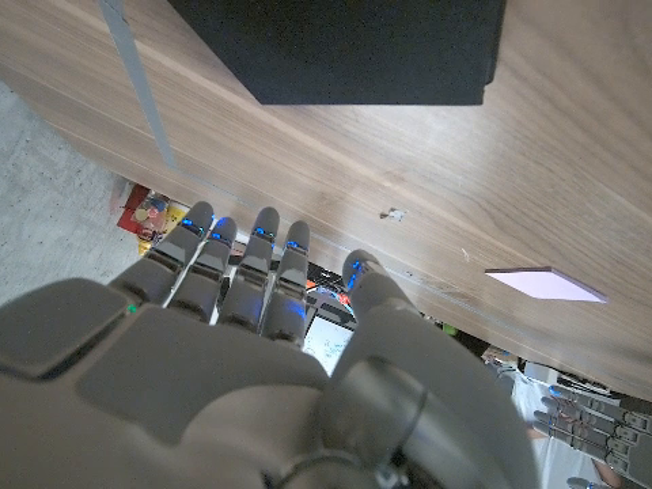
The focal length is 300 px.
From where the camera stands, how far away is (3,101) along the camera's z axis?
0.37 meters

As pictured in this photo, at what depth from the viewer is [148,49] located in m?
0.21

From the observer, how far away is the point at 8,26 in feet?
0.77

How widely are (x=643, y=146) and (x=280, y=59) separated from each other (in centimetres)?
17.6

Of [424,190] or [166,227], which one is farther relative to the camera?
[166,227]

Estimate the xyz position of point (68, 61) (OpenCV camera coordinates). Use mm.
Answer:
(-240, -157, 258)

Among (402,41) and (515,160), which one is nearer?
(402,41)

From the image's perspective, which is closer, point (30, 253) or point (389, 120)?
point (389, 120)

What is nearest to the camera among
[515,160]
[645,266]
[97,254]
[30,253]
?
[515,160]

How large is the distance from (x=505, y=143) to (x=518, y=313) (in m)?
0.42

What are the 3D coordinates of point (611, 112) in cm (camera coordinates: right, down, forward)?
(12.3, -5.3, 14.7)

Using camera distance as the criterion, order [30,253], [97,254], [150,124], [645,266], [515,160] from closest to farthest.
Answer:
[515,160]
[645,266]
[150,124]
[30,253]
[97,254]

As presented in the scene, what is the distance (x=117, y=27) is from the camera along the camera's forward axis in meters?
0.20

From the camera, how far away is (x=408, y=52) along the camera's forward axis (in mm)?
132

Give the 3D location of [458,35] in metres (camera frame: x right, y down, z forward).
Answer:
(0.049, -0.072, 0.121)

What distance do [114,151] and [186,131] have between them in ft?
0.88

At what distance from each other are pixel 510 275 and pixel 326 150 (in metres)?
0.25

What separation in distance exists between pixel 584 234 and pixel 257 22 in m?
0.26

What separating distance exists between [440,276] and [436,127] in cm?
32.2

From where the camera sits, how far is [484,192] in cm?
23.5

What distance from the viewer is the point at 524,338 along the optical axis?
2.239 feet

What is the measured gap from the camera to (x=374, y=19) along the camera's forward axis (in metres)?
0.12

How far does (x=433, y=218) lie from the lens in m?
0.30
